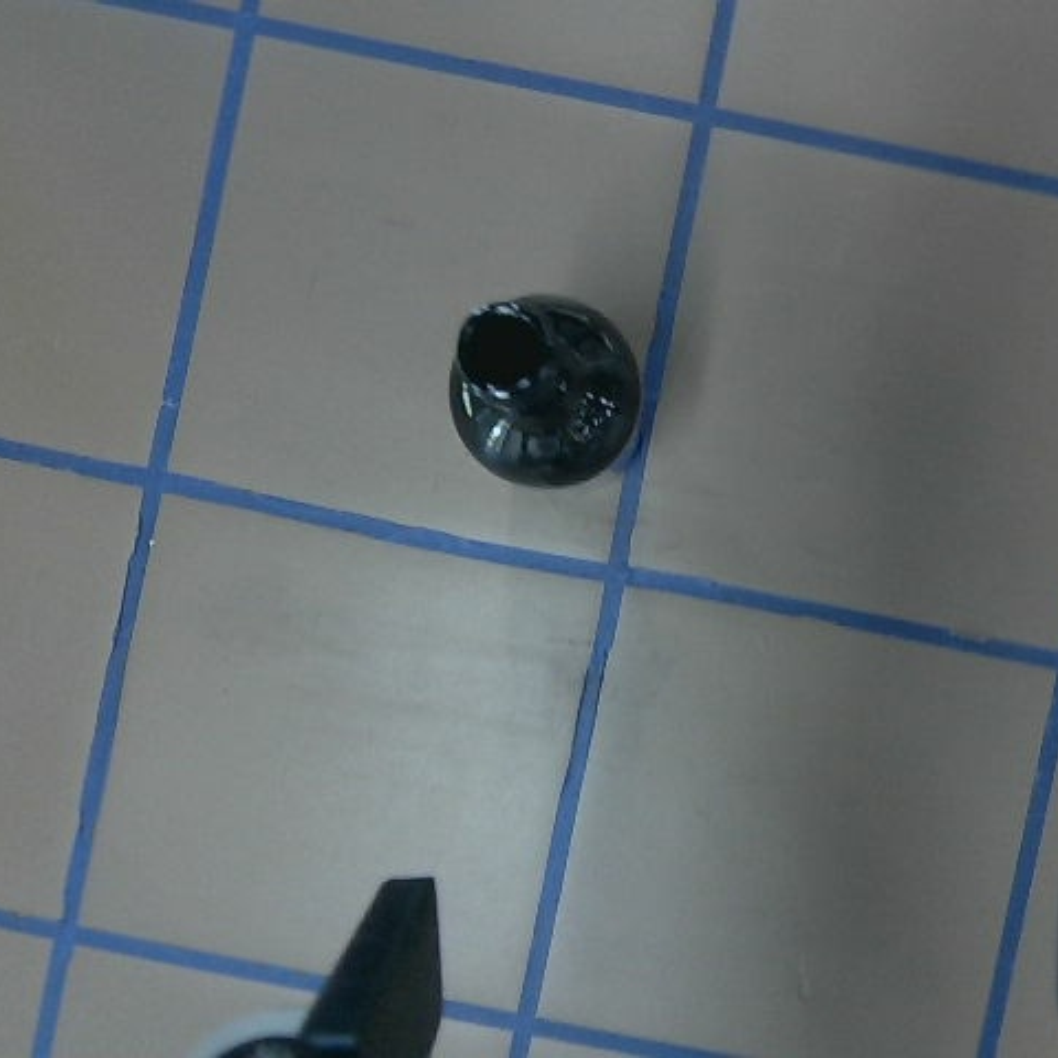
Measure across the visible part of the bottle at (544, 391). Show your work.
True span ≈ 7.1 cm
Endpoints: (450, 391), (640, 391)
Span in pixels = 640 − 450 = 190 px
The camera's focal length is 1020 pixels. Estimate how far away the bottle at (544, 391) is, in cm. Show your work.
Distance = focal length × true span ÷ span in pixels = 1020 × 7.1 ÷ 190 = 38.1 cm
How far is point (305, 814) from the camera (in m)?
0.524
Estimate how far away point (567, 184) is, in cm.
52.3
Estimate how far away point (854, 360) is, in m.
0.527
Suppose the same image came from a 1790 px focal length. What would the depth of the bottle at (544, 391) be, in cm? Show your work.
Distance = focal length × true span ÷ span in pixels = 1790 × 7.1 ÷ 190 = 66.9 cm
